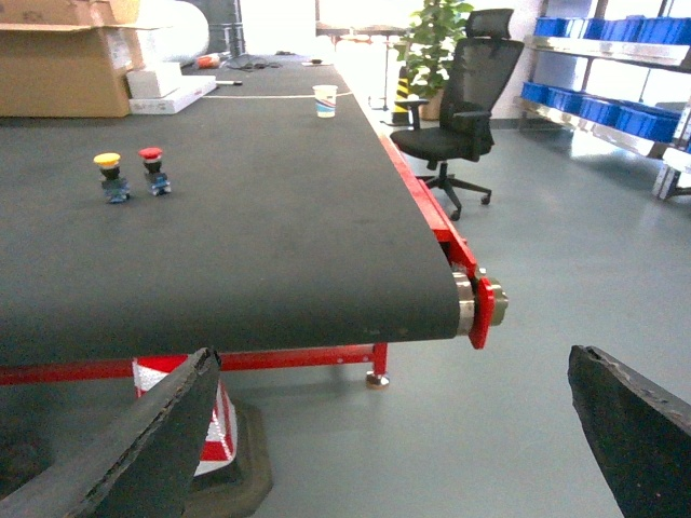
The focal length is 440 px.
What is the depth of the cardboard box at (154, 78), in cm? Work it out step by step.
Real size ≈ 8.9 cm
Endpoints: (152, 67), (159, 97)
Size in the image = √((159 − 152)² + (97 − 67)²) = 31 px
Distance from the camera = focal length × real size ÷ size in the image = 440 × 8.9 ÷ 31 = 126.3 cm
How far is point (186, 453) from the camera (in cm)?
8.6
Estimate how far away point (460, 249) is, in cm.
62.6
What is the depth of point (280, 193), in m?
0.795
